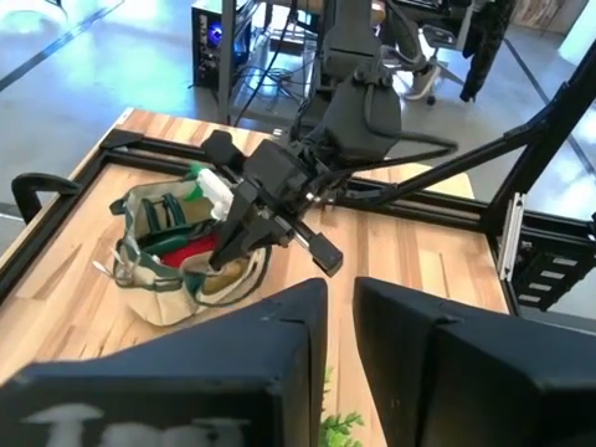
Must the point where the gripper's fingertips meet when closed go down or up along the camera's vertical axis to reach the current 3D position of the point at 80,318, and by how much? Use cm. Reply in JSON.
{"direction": "down", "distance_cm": 10.4}

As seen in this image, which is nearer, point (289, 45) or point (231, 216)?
point (231, 216)

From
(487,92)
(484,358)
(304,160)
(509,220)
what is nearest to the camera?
(484,358)

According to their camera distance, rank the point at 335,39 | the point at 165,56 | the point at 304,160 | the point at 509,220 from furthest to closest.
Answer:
the point at 165,56
the point at 509,220
the point at 335,39
the point at 304,160

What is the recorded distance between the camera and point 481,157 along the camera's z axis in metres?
0.65

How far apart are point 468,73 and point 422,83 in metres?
0.38

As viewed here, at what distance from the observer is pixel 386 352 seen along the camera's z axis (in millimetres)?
78

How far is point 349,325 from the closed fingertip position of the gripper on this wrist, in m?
0.49

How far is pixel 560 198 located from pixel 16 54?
359.3 cm

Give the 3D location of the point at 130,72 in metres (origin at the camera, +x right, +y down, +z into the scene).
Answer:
(-1.112, -1.005, 2.689)

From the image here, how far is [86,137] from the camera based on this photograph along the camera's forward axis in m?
2.15

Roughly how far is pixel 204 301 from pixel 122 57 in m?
2.87

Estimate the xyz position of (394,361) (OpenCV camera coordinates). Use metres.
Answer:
(0.018, 0.026, 0.074)

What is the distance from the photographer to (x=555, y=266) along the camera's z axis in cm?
78.7

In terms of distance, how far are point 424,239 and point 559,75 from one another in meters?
4.21

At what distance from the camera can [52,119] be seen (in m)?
2.22

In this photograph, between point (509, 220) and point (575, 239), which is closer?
point (509, 220)

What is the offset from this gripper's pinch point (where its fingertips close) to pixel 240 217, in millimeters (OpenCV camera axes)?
(-69, -26, 289)

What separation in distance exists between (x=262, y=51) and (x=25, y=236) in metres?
2.41

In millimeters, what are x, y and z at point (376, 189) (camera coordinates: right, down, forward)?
(153, -66, 780)

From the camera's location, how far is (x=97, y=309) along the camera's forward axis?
0.54 m

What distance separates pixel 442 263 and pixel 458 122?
249.7cm

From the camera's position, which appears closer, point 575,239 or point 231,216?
point 231,216

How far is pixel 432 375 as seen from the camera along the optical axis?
60 mm

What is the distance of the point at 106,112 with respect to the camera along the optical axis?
2338 mm

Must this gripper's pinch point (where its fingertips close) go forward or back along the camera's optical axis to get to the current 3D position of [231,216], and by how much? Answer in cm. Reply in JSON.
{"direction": "forward", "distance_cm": 29.3}

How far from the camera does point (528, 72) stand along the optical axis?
12.525ft
